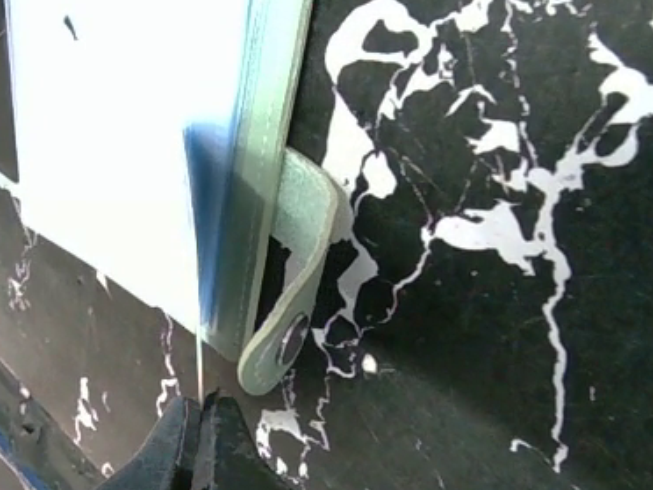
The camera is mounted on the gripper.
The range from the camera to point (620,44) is 11.2 cm.
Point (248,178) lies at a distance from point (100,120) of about 5.0 cm.
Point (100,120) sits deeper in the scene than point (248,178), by 2.5 cm.
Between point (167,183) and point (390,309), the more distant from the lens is point (167,183).
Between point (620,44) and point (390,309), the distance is 6.6 cm.
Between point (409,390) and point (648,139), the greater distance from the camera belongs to point (409,390).
